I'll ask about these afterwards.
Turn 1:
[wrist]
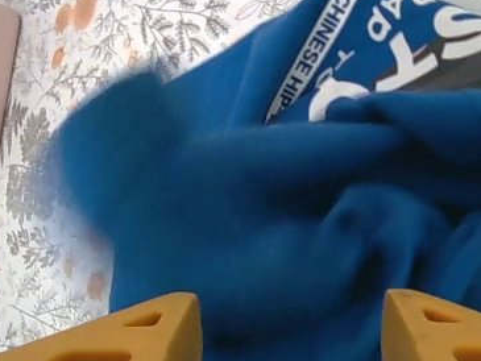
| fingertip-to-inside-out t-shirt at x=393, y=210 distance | 9.3 cm. |
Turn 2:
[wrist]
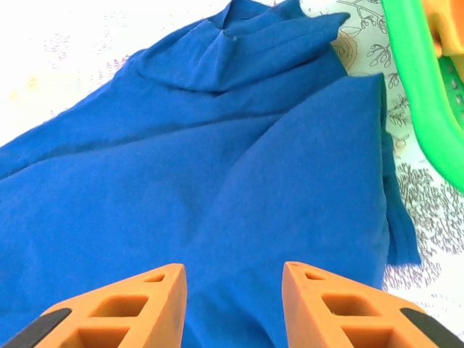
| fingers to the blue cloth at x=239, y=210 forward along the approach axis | 10.4 cm. |
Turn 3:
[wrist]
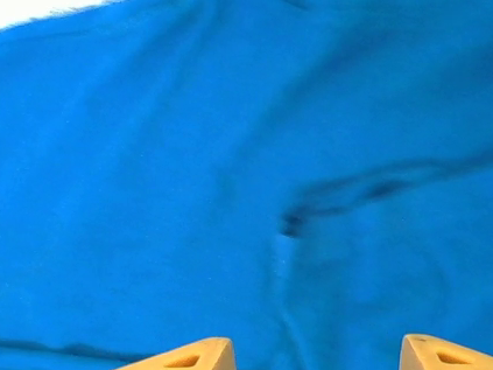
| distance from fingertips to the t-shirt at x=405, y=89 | 12.0 cm. |
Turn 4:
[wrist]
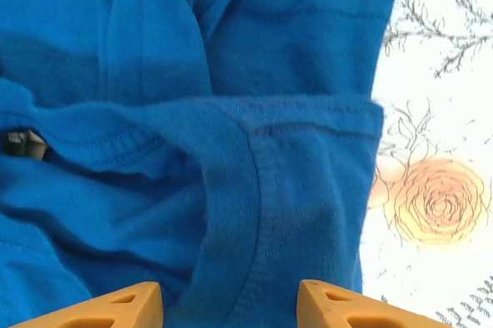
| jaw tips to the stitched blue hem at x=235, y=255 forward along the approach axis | 0.6 cm. |
